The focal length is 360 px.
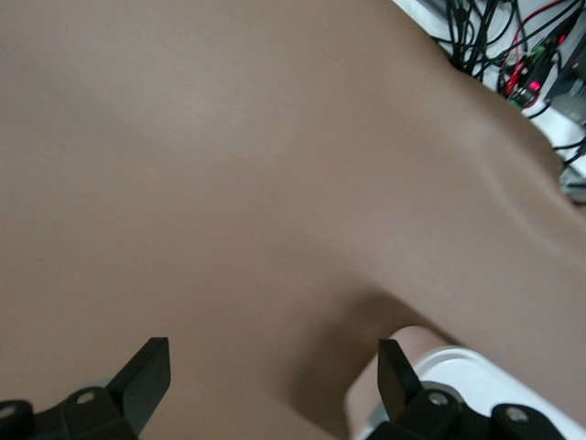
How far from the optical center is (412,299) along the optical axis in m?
0.586

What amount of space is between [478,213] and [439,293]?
14.6 cm

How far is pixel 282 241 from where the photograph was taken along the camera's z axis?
1.835 ft

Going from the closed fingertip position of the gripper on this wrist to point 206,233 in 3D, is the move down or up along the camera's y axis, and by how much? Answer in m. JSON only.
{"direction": "up", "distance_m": 0.048}

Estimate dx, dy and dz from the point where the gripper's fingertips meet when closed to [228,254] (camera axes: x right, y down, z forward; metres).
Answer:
(-0.095, -0.015, 0.391)

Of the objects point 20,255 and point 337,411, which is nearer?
point 20,255

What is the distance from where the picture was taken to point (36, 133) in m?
0.513

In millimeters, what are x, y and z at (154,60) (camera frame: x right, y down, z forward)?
(-206, -237, 513)

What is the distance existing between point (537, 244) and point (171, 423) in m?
0.680

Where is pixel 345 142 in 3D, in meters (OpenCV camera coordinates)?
(0.077, -0.125, 0.548)

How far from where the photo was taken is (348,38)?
0.529m

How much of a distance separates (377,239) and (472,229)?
15.9cm

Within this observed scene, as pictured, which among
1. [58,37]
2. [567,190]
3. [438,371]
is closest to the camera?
[438,371]

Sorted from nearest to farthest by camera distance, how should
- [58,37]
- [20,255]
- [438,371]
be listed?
[438,371], [58,37], [20,255]

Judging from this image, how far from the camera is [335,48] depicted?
530mm

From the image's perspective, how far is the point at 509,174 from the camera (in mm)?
571

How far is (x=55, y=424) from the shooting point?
100mm

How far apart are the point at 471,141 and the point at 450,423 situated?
0.556 meters

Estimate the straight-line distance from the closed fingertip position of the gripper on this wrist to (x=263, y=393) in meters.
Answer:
0.479

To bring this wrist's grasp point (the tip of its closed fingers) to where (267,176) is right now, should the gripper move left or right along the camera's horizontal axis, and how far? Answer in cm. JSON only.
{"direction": "left", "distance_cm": 3.3}

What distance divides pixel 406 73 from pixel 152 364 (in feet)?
1.788

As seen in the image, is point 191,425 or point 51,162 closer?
point 51,162

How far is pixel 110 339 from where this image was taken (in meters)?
0.558

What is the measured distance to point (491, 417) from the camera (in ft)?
0.319

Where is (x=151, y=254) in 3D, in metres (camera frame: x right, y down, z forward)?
(-0.223, 0.047, 0.546)

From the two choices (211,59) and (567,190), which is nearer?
(211,59)

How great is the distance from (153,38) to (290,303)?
0.448 m
